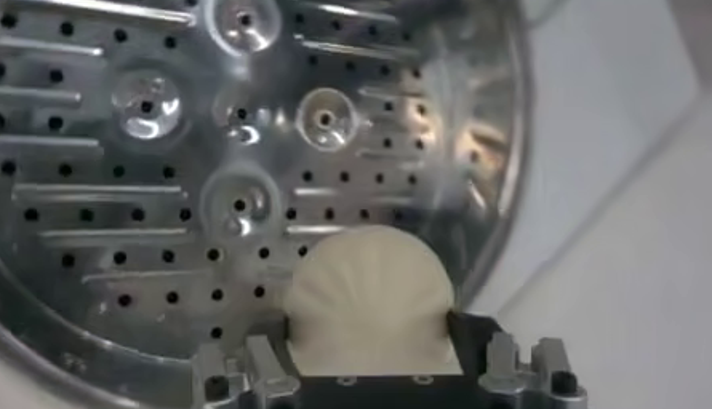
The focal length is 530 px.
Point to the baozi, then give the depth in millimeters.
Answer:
[372, 299], 231 millimeters

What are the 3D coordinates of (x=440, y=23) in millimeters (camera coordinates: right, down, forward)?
(54, -116, 337)

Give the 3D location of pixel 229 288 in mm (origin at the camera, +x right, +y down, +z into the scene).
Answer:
(-73, 49, 305)

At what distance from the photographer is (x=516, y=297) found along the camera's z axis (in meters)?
0.590

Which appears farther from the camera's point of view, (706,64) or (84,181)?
(706,64)

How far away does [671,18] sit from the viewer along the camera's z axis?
667 mm

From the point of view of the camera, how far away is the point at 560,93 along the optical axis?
0.593 meters

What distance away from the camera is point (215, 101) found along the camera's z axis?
0.955 ft

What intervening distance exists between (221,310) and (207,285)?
0.058ft

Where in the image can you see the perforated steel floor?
(154, 111)

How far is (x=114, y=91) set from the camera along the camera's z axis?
268 mm

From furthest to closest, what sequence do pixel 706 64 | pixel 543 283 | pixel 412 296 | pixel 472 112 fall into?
1. pixel 706 64
2. pixel 543 283
3. pixel 472 112
4. pixel 412 296

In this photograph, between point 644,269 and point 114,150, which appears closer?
point 114,150

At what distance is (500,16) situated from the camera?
0.295 meters

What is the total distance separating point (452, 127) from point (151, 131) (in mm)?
186

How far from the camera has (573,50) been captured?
1.963 ft

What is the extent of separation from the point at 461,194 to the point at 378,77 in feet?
0.297

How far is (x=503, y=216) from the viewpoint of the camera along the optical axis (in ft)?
0.983

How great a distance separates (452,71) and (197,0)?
16.2cm
